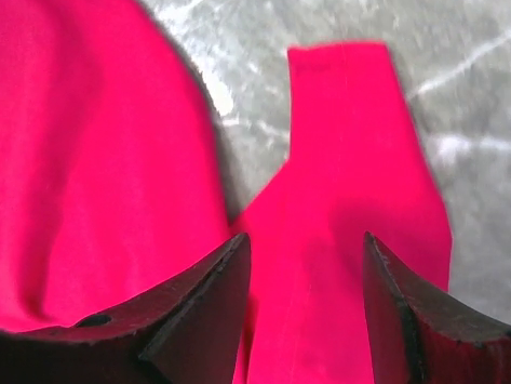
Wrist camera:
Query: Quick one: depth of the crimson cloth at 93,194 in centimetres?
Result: 20.2
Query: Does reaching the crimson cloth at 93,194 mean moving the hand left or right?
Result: left
